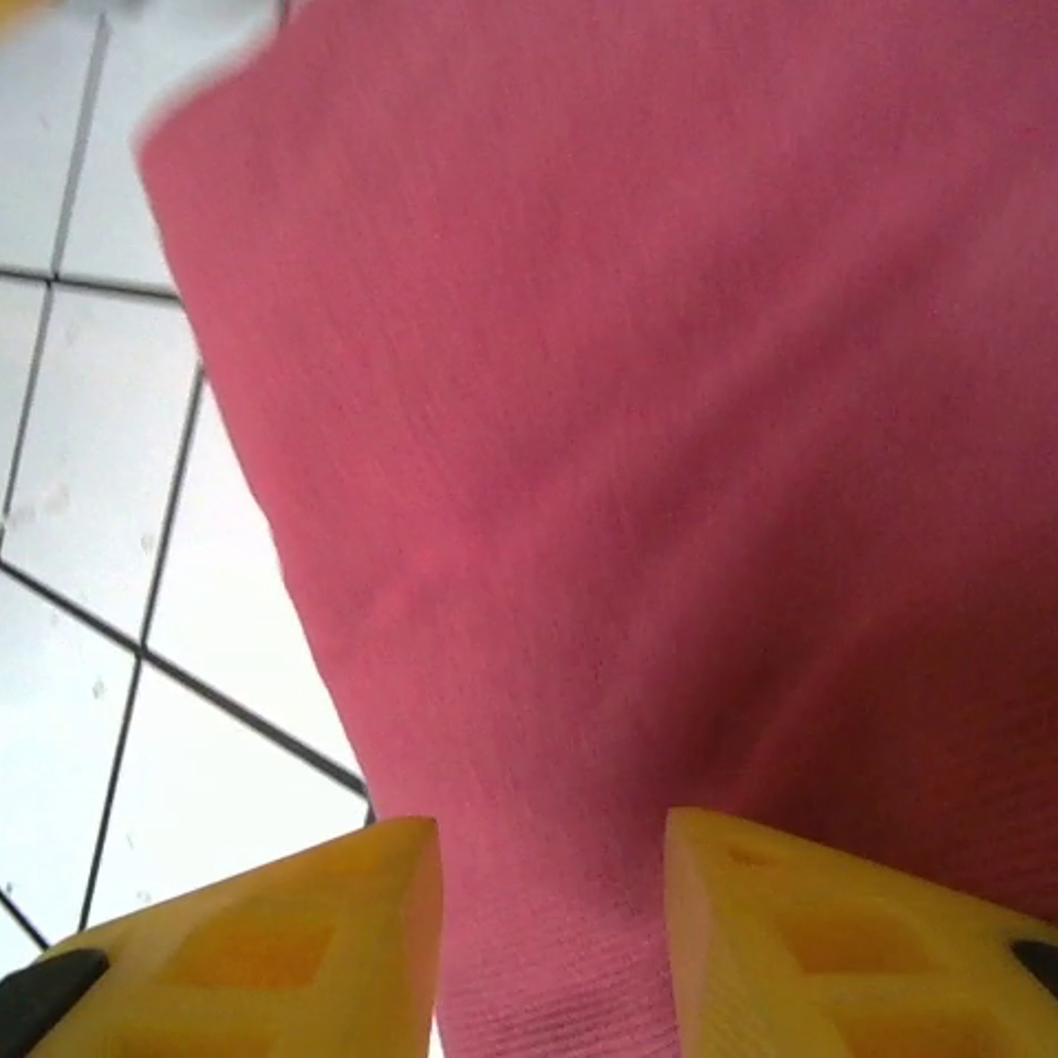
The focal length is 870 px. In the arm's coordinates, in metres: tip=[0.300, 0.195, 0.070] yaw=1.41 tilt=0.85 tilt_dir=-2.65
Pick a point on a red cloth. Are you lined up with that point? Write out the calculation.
Red cloth: pixel (818, 397)
Where the gripper would land if lowered straight down: (721, 810)
Gap right in the image: about 0.020 m
Gap up in the image: about 0.060 m
Image right, in the arm's axes = (cos(yaw), sin(yaw)) = (cos(1.41), sin(1.41)) = (0.160, 0.987)
Image up, in the arm's axes = (-sin(yaw), cos(yaw)) = (-0.987, 0.160)
Move = gap right * image right + gap up * image up = 0.020 * (0.160, 0.987) + 0.060 * (-0.987, 0.160) = (-0.056, 0.029) m
Goal = tip + move = (0.300, 0.195) + (-0.056, 0.029) = (0.244, 0.224) m
Length of the move = sqrt((-0.056)^2 + 0.029^2) = 0.063 m
Lined up (within 0.02 m)? 0.063 >= 0.02, so no
